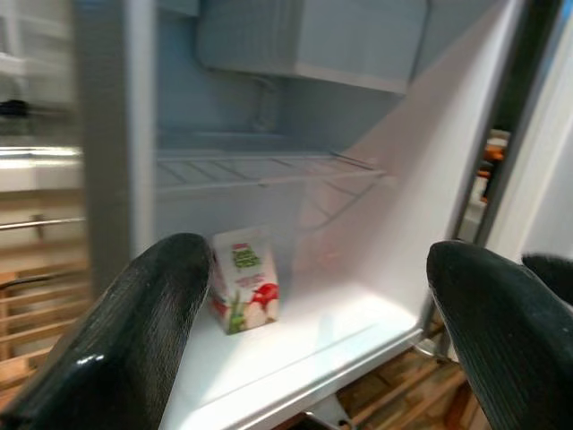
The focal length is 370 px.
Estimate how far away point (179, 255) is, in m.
0.083
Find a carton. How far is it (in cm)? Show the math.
Location: (243, 279)
Endpoints: (234, 230), (251, 329)
Size in pixels = √((251 - 234)² + (329 - 230)²) = 100 px
Physical size ≈ 11.4 cm
Distance = focal length · physical size / size in pixels = 370 · 11.4 / 100 = 42.2 cm
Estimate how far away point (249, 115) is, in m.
0.573
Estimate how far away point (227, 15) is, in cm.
40.1
